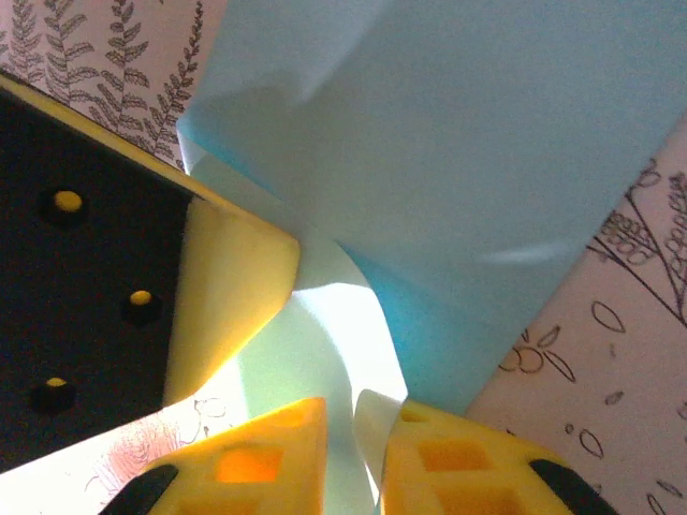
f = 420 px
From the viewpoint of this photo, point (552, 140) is 7 centimetres away.
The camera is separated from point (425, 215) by 9 centimetres.
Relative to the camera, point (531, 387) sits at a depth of 8 centimetres.
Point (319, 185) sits 10 centimetres from the camera.
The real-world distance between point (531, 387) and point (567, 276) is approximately 2 centimetres.
